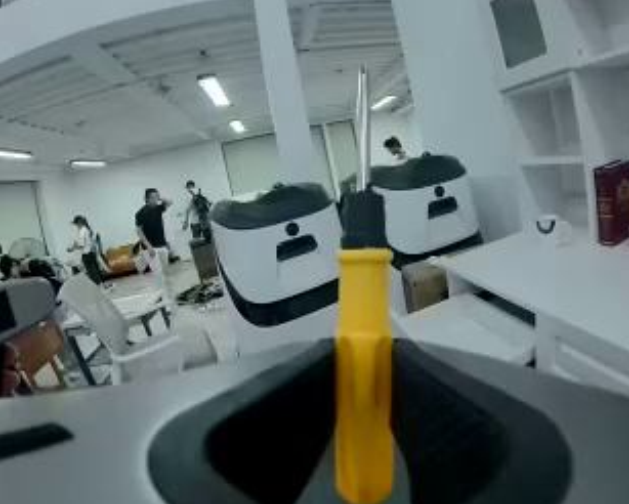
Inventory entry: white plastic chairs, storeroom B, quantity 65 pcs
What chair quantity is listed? The listed quantity is 65 pcs.
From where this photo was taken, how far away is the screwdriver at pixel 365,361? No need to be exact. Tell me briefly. Its depth is about 0.1 m.
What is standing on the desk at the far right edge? It is a dark red book.
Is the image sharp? No, it looks rather soft and blurry, especially in the background.
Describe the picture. A gripper holds a yellow-handled tool upright in a white room with a desk, shelves, chairs, black-and-white machines and several people in the background.
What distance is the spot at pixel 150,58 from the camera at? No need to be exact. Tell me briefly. Close to 2.7 m.
